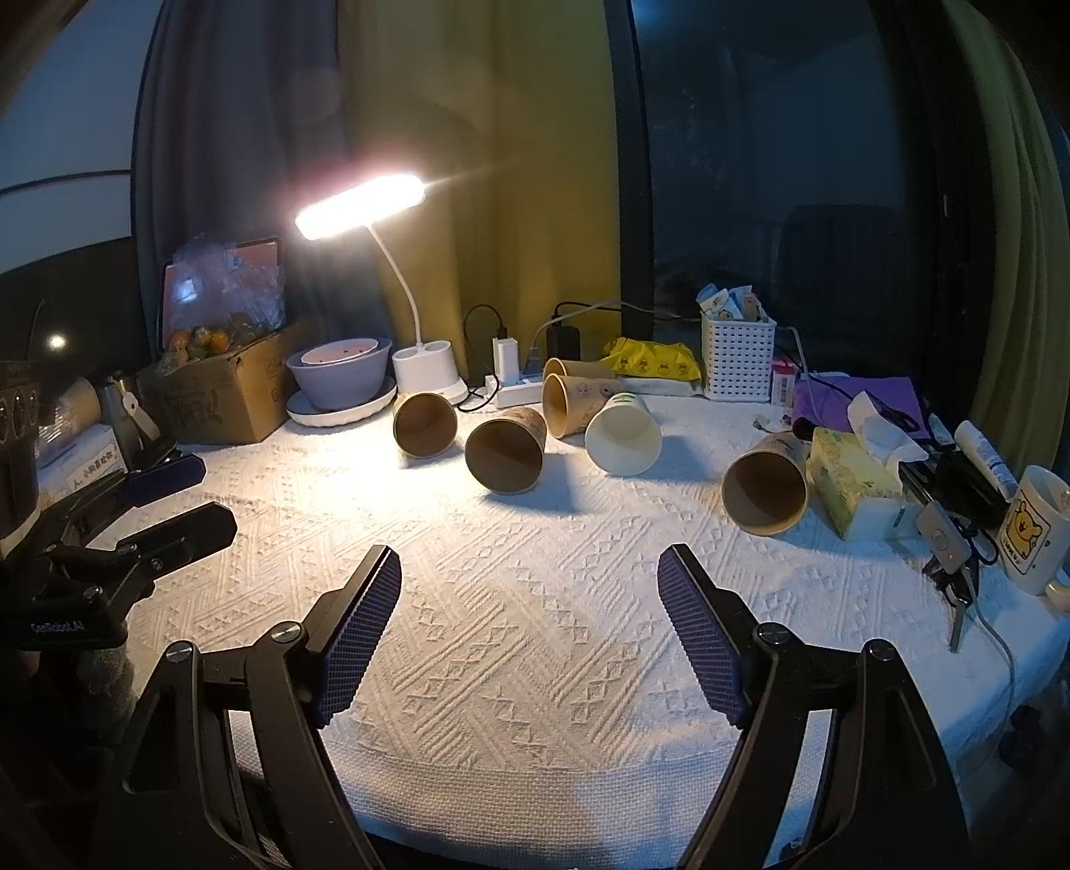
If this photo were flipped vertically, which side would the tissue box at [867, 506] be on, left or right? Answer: Right.
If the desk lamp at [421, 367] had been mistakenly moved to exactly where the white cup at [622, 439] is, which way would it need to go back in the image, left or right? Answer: Left.
